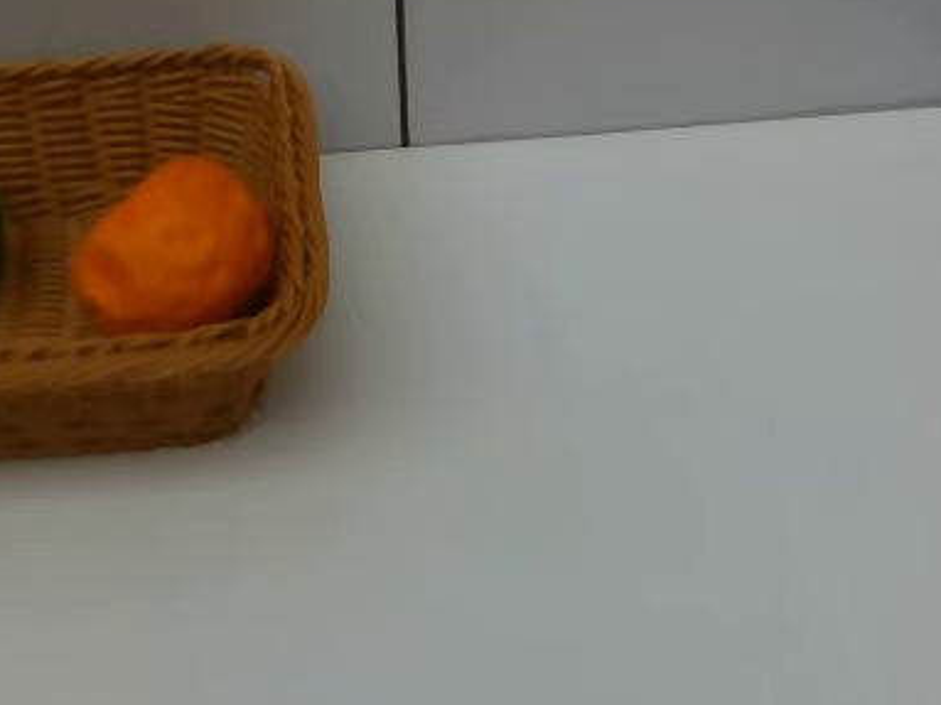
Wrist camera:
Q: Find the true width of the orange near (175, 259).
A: 72 millimeters.
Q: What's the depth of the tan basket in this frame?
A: 485 millimeters.
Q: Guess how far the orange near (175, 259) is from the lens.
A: 514 millimeters.
